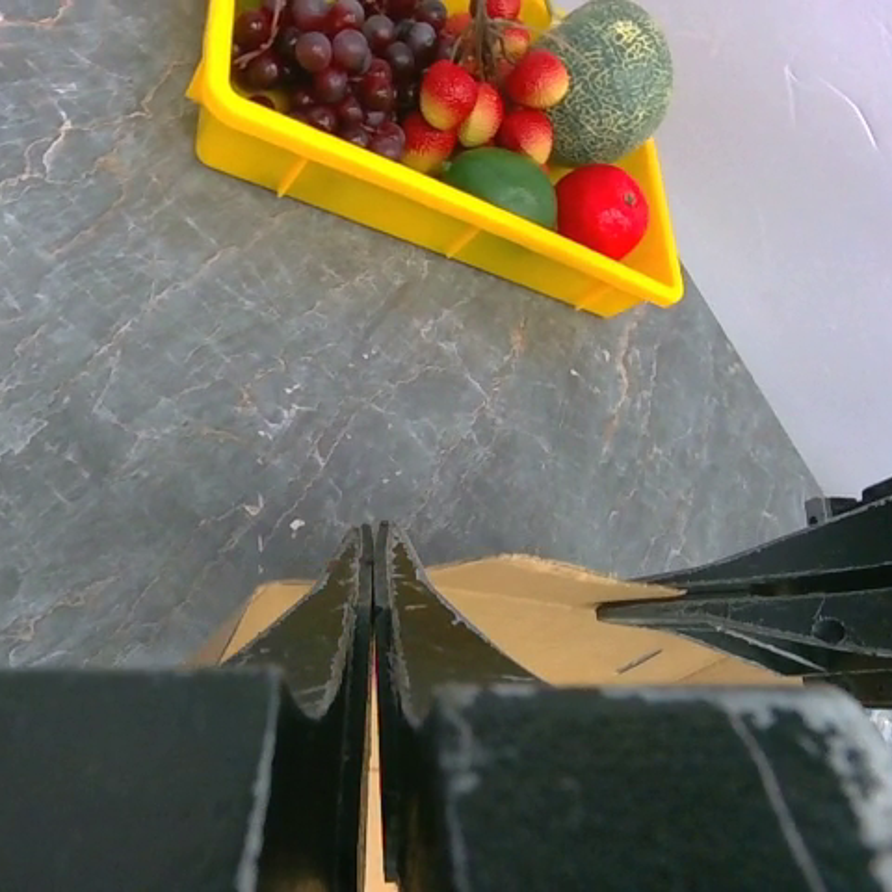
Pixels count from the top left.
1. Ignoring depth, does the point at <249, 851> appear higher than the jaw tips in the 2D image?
no
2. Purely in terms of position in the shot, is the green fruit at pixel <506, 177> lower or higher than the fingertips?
higher
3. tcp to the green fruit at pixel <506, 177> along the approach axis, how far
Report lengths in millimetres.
around 357 millimetres
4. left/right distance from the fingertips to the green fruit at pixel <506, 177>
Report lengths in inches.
right by 3.3 inches
